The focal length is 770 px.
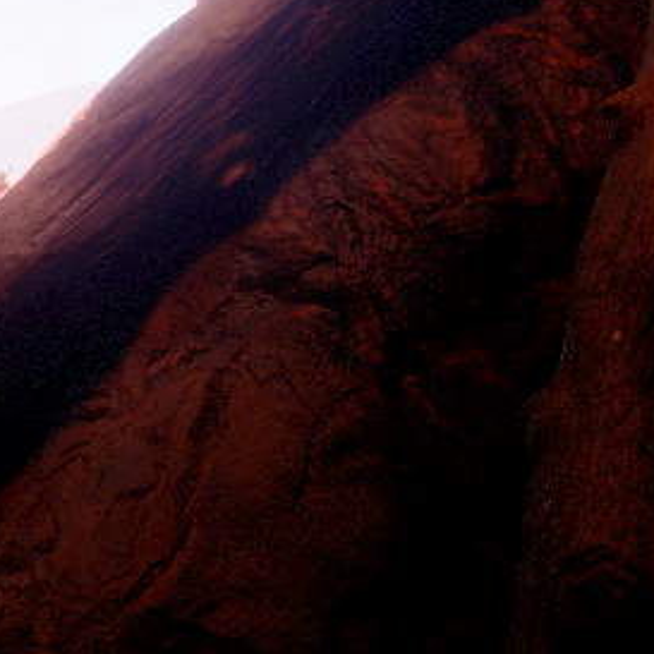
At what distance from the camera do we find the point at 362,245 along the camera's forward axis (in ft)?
6.58

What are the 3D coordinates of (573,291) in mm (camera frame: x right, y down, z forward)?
(575, -88, 1771)

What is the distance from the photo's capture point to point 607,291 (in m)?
1.64

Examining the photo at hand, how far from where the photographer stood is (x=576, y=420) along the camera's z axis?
165 centimetres

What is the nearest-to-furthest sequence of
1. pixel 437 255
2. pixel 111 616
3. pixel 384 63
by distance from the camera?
1. pixel 111 616
2. pixel 437 255
3. pixel 384 63

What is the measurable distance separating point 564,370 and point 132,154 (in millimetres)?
1154

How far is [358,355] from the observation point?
1963 mm

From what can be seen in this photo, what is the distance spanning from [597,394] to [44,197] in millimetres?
1359

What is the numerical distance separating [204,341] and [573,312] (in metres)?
0.92

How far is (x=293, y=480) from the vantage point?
1927 millimetres

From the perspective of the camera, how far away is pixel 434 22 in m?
2.23

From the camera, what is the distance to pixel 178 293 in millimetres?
2093

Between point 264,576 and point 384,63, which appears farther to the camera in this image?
point 384,63

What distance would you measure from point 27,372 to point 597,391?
1.36 meters

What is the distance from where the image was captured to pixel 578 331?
171 cm

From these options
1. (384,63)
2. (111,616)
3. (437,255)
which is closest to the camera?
(111,616)

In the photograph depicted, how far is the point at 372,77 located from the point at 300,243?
572 mm

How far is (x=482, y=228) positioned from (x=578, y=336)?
1.39 feet

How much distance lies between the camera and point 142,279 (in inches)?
84.2

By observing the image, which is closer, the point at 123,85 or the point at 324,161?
the point at 123,85

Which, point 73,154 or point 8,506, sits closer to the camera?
point 73,154

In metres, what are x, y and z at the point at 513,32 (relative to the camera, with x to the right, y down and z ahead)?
(0.56, -0.87, 2.14)

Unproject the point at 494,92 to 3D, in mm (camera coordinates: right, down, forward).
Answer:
(481, -665, 2076)
